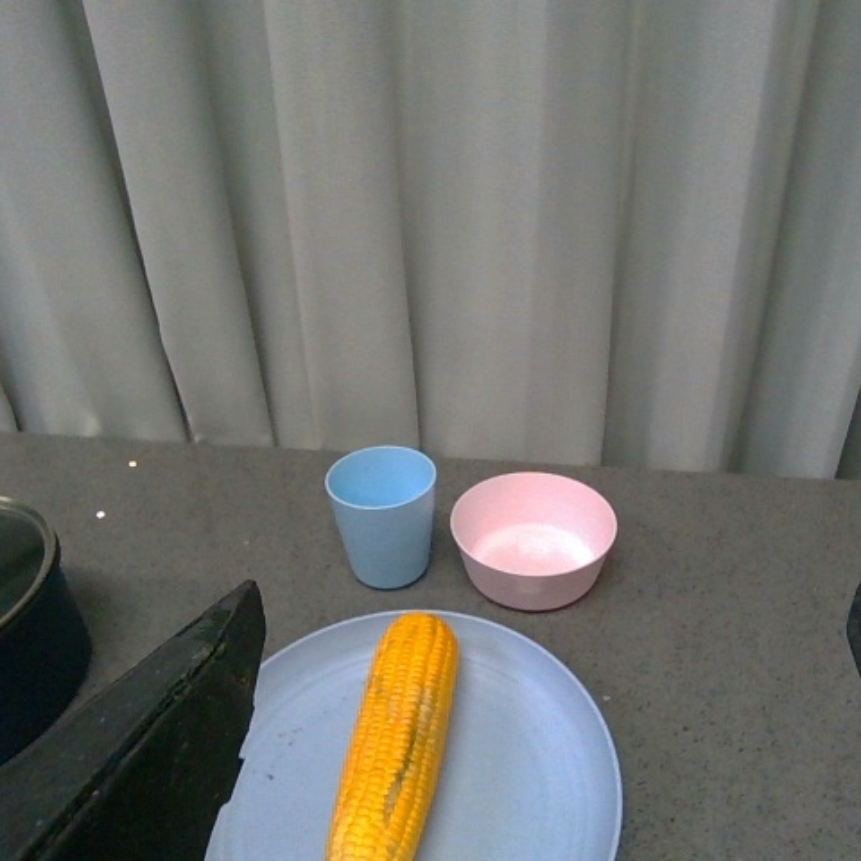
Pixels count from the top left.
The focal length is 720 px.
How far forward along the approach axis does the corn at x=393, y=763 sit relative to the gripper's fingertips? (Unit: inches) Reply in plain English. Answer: Depth-wise, along the approach, the corn at x=393, y=763 lies in front of the fingers by 5.6 in.
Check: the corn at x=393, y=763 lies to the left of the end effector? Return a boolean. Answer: true
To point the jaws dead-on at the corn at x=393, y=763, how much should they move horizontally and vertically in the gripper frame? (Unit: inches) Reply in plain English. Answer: To center the corn at x=393, y=763 on the tool axis, the gripper moves 2.0 in to the left and 9.3 in down.
